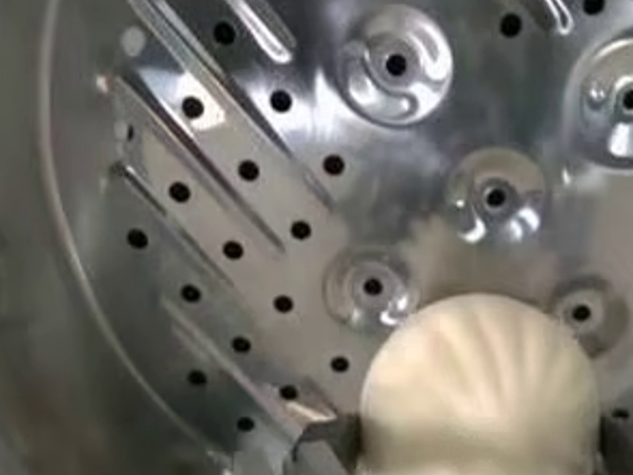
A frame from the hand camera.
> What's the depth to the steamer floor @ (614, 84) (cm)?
20 cm
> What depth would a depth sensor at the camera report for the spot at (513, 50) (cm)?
20 cm
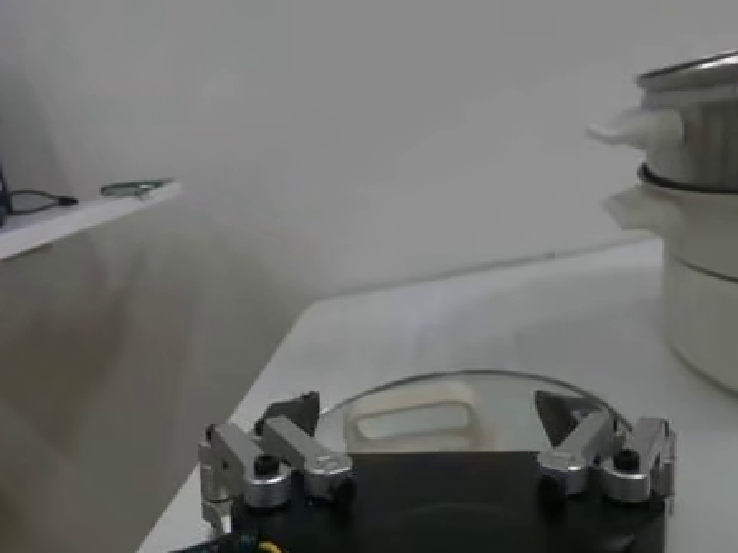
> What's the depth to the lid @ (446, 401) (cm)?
33 cm
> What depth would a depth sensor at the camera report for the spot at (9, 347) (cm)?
94 cm
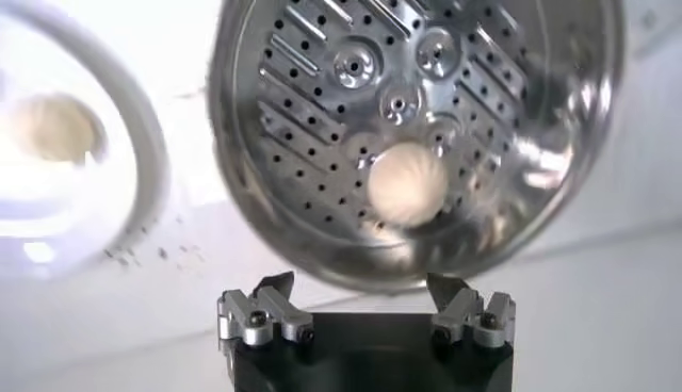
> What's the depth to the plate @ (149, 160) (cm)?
44 cm
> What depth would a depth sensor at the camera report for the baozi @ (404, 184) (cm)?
31 cm
